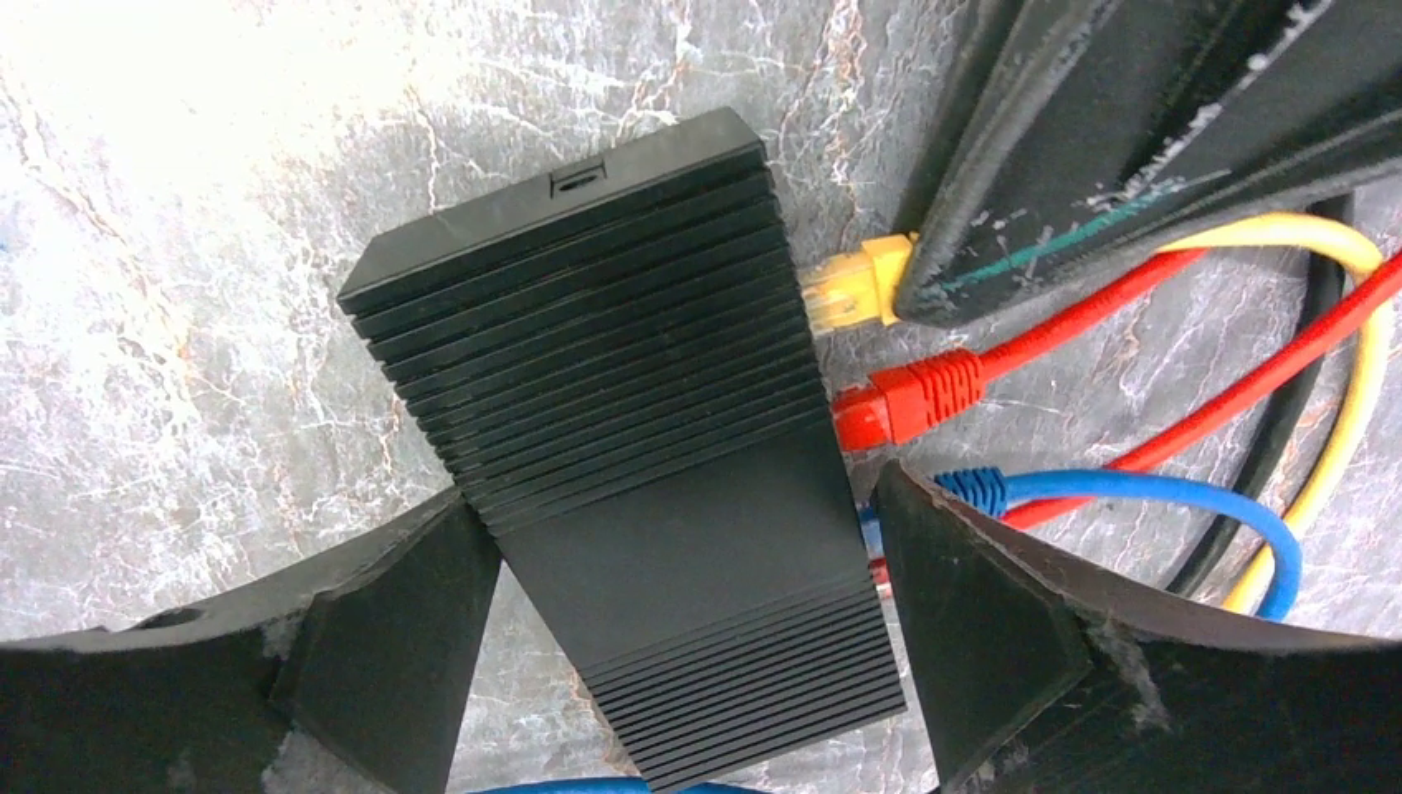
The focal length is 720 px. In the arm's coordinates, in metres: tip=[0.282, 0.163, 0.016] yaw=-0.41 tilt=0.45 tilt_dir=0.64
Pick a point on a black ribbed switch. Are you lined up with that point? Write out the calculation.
Black ribbed switch: pixel (581, 323)
Going straight down, the gripper lands at: (689, 479)
Error right in the picture ≈ -0.021 m
Error up in the picture ≈ 0.044 m
Picture right, in the arm's axes = (cos(yaw), sin(yaw)) = (cos(-0.41), sin(-0.41)) = (0.917, -0.399)
Picture up, in the arm's axes = (-sin(yaw), cos(yaw)) = (0.399, 0.917)
Move = error right × picture right + error up × picture up = -0.021 × (0.917, -0.399) + 0.044 × (0.399, 0.917) = (-0.002, 0.049) m
New position = tip + move = (0.282, 0.163) + (-0.002, 0.049) = (0.280, 0.212) m
Length of the move = √((-0.002)² + 0.049²) = 0.049 m
Lined up (within 0.02 m)? 0.049 ≥ 0.02, so no
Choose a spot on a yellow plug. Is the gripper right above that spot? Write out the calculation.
Yellow plug: pixel (848, 285)
Going straight down, the gripper lands at: (689, 479)
Error right in the picture ≈ 0.025 m
Error up in the picture ≈ 0.045 m
Picture right, in the arm's axes = (cos(yaw), sin(yaw)) = (cos(-0.41), sin(-0.41)) = (0.917, -0.399)
Picture up, in the arm's axes = (-sin(yaw), cos(yaw)) = (0.399, 0.917)
Move = error right × picture right + error up × picture up = 0.025 × (0.917, -0.399) + 0.045 × (0.399, 0.917) = (0.041, 0.031) m
New position = tip + move = (0.282, 0.163) + (0.041, 0.031) = (0.323, 0.194) m
Length of the move = √(0.041² + 0.031²) = 0.051 m
Lined up (within 0.02 m)? 0.051 ≥ 0.02, so no
